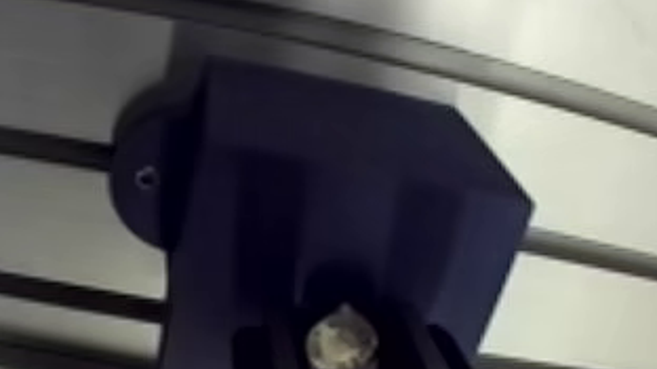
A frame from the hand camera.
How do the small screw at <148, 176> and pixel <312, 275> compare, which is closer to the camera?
Pixel <312, 275> sits closer.
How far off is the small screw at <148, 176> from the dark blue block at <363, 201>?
They're about 8.2cm apart.
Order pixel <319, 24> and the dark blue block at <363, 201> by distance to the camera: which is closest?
The dark blue block at <363, 201>, I think.
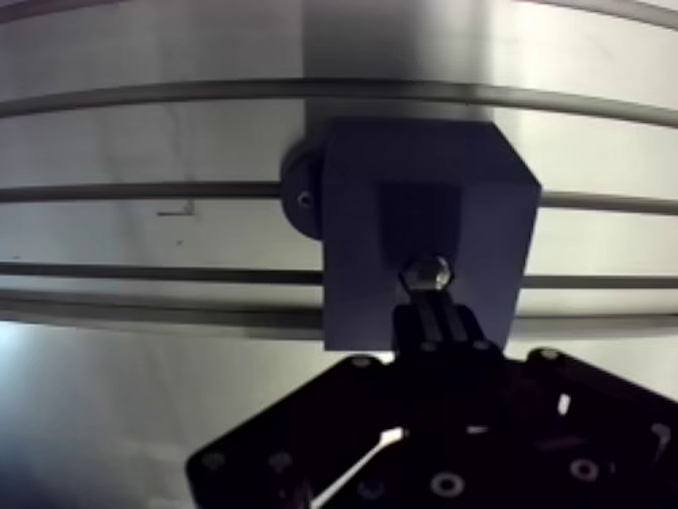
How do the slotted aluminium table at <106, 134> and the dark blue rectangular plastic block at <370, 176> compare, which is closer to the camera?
The dark blue rectangular plastic block sits closer.
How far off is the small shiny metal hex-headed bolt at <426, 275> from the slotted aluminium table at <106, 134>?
They're about 16.5cm apart.
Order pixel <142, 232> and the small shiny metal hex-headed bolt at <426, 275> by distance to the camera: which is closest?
The small shiny metal hex-headed bolt at <426, 275>, I think.
